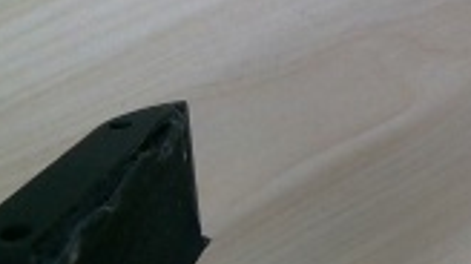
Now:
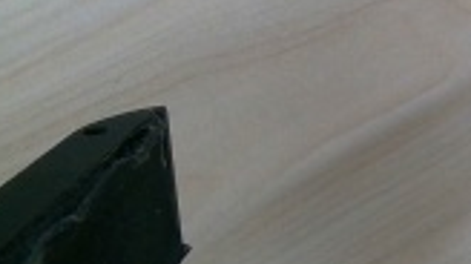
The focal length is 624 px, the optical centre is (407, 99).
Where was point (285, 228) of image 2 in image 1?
[263, 236]
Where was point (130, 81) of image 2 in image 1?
[134, 105]
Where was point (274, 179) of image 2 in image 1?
[254, 193]
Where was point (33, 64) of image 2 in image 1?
[51, 88]
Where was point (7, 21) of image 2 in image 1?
[32, 51]
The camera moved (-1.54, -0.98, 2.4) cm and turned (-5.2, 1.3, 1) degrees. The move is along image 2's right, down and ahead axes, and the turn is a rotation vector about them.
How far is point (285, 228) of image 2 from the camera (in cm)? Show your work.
In image 1: (263, 236)
Lens distortion: small
Without the rotation = (263, 236) rotated by (5.2, -1.3, -1) degrees = (252, 181)
Disparity in y = 181 − 228 = -47 px
Pixels from centre = 181 − 99 = 82 px
Depth = (focal length × move down − pixels from centre × move ahead) ÷ disparity = (624 × (-0.98) − 82 × 2.4) ÷ (-47) = (-611.52 − 196.8) ÷ (-47) = -808.32 ÷ (-47) = 17.2 cm
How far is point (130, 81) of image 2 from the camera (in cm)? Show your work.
In image 1: (134, 105)
Lens distortion: small
Without the rotation = (134, 105) rotated by (5.2, -1.3, -1) degrees = (116, 53)
Disparity in y = 53 − 81 = -28 px
Pixels from centre = 53 − 99 = -46 px
Depth = (focal length × move down − pixels from centre × move ahead) ÷ disparity = (624 × (-0.98) − (-46) × 2.4) ÷ (-28) = (-611.52 − (-110.4)) ÷ (-28) = -501.12 ÷ (-28) = 17.9 cm
